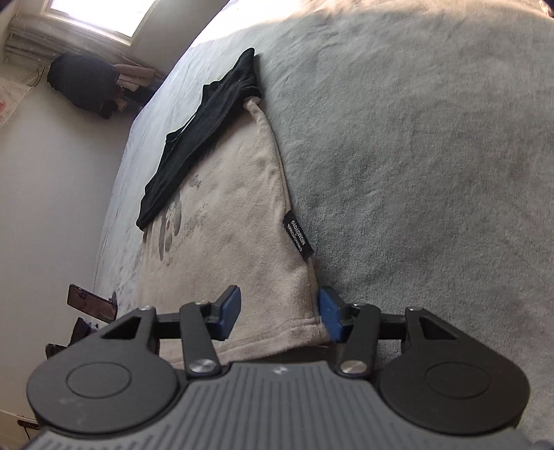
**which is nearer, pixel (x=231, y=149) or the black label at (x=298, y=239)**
black label at (x=298, y=239)

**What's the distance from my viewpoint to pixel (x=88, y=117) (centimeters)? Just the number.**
193.5

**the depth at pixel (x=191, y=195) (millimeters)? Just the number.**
350

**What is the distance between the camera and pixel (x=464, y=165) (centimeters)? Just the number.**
11.0

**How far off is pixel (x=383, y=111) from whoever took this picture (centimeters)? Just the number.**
15.9

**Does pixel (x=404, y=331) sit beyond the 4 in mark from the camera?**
Nope

